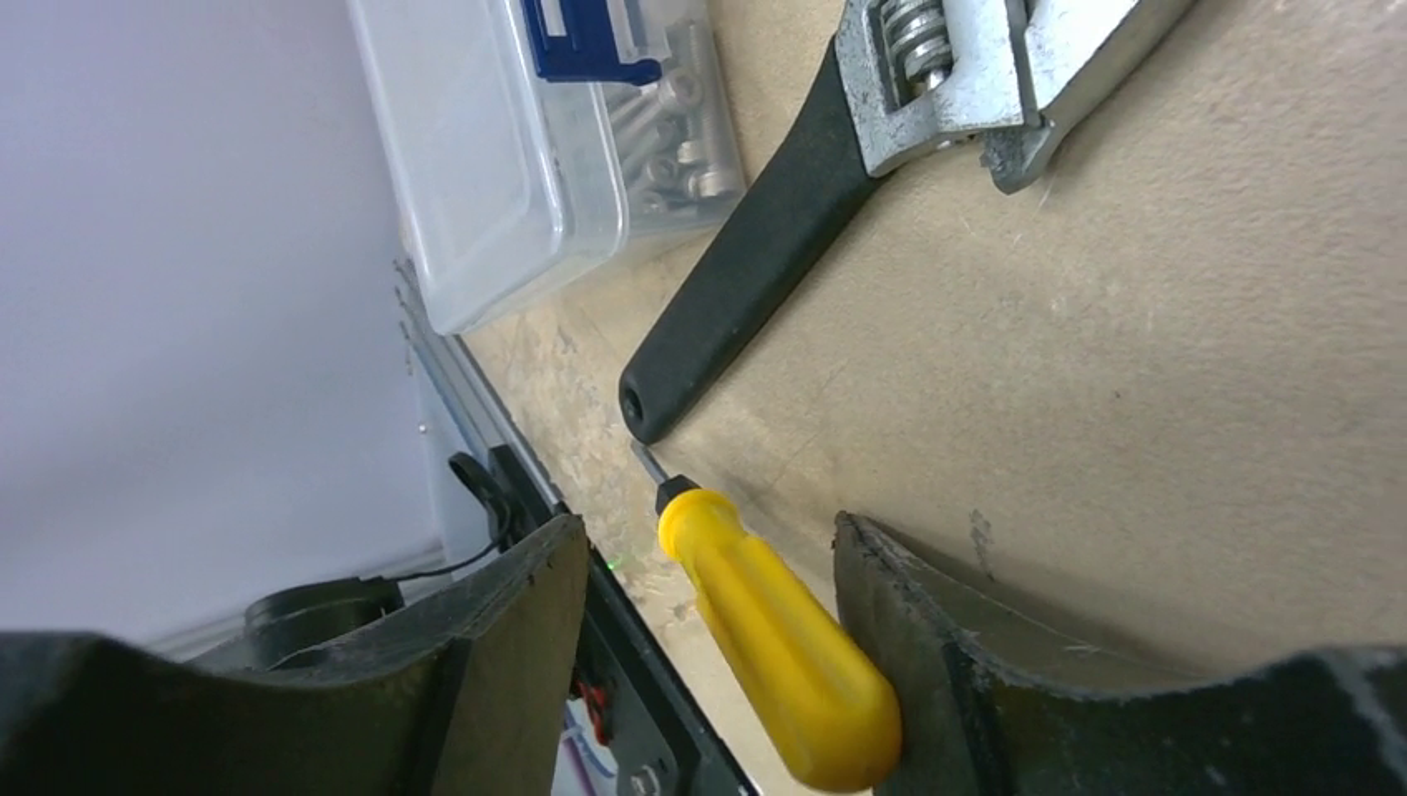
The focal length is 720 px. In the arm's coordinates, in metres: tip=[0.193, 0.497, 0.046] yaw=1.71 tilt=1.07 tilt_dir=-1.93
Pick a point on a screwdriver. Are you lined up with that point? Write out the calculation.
Screwdriver: at (818, 692)
Where the gripper would land if lowered vertically: (708, 535)
Offset right in the picture ≈ 0.047 m
Offset up in the picture ≈ 0.001 m
Picture right, in the arm's axes = (cos(yaw), sin(yaw)) = (cos(1.71), sin(1.71)) = (-0.139, 0.990)
Picture up, in the arm's axes = (-sin(yaw), cos(yaw)) = (-0.990, -0.139)
Move = offset right · picture right + offset up · picture up = 0.047 · (-0.139, 0.990) + 0.001 · (-0.990, -0.139) = (-0.008, 0.046) m
New position = tip + move = (0.193, 0.497) + (-0.008, 0.046) = (0.185, 0.543) m
Length of the move = √((-0.008)² + 0.046²) = 0.047 m
Lined up (within 0.02 m)? 0.047 ≥ 0.02, so no
